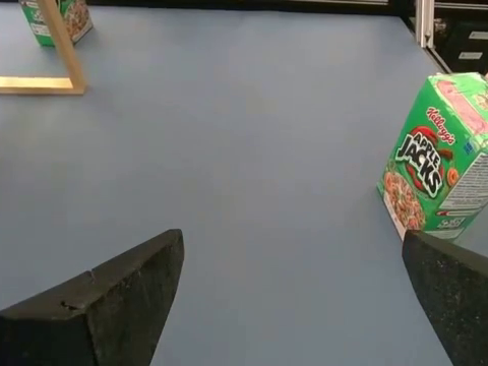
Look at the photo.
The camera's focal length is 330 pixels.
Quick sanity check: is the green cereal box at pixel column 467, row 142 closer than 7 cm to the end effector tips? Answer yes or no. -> no
